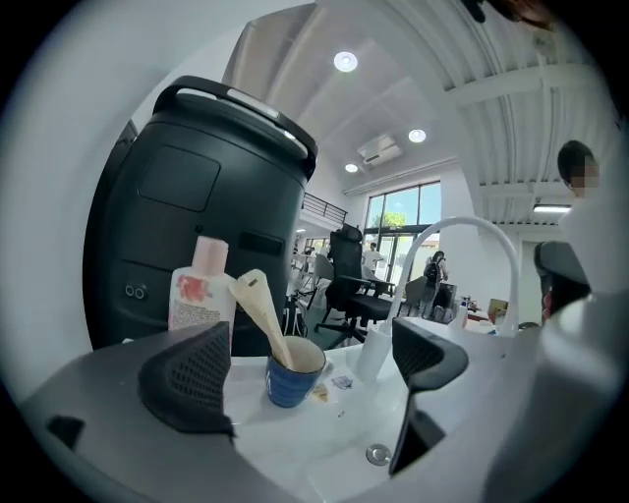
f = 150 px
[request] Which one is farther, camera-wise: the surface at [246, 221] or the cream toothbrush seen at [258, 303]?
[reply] It's the surface at [246, 221].
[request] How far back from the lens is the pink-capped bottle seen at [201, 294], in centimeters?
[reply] It's 10.8 centimeters away.
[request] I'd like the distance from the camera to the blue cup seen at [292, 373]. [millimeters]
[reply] Somewhere near 145 millimeters.
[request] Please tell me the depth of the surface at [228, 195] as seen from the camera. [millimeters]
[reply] About 283 millimeters.
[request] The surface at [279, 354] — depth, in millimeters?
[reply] It's roughly 156 millimeters from the lens.
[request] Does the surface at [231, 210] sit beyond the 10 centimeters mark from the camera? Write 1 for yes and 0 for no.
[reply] 1
